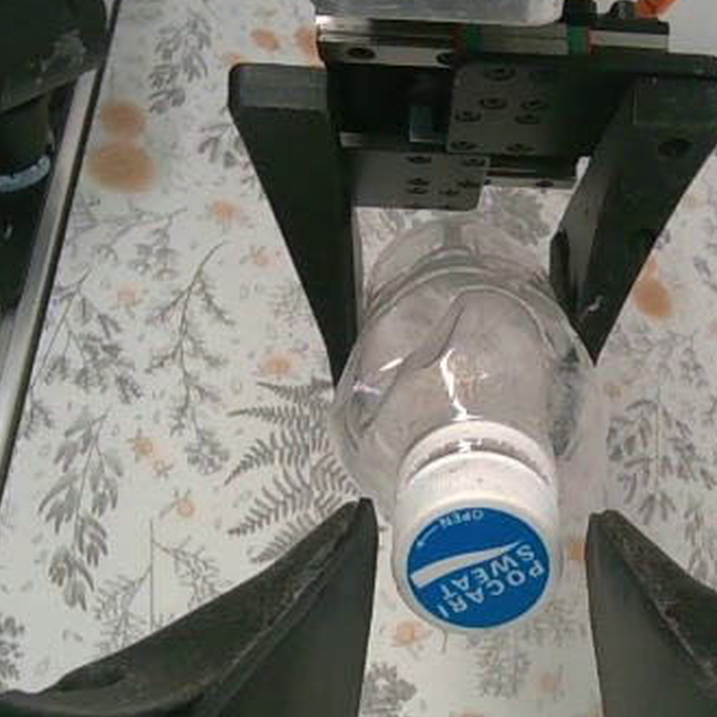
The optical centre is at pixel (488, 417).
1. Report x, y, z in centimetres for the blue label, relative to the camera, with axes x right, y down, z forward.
(-0.2, 2.5, 14.5)
